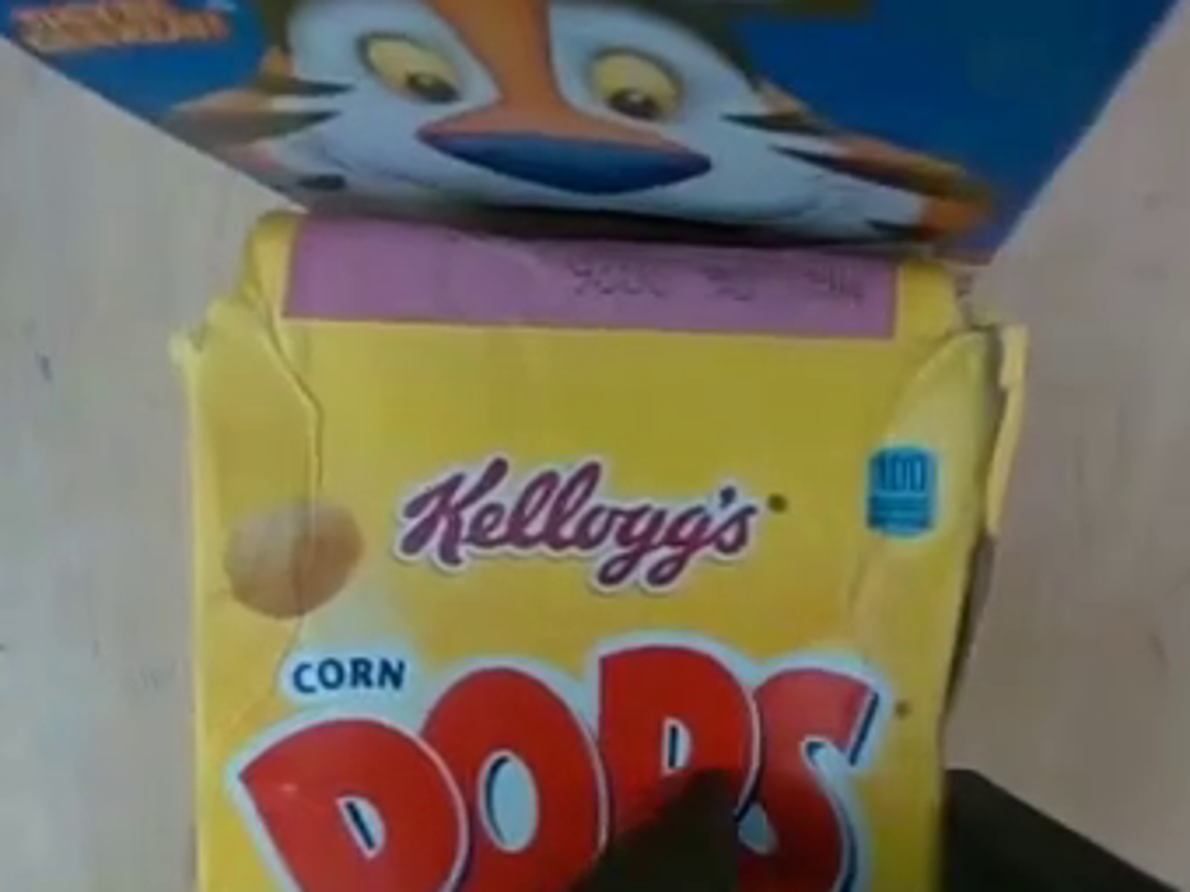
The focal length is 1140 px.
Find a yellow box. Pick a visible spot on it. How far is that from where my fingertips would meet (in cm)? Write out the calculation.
Where the fingertips would meet: pixel (826, 814), depth: about 10.9 cm
Yellow box: pixel (607, 473), depth: about 9.4 cm
Ahead = object depth - fingertip depth = 9.4 - 10.9 = -1.5 cm
Right of the fingertips: about -1.9 cm
Down from the fingertips: about -3.1 cm
Distance = sqrt(ahead^2 + right^2 + down^2) = sqrt((-1.5)^2 + (-1.9)^2 + (-3.1)^2) = 3.9 cm
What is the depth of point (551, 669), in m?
0.096
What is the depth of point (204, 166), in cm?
13.0
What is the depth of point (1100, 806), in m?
0.133
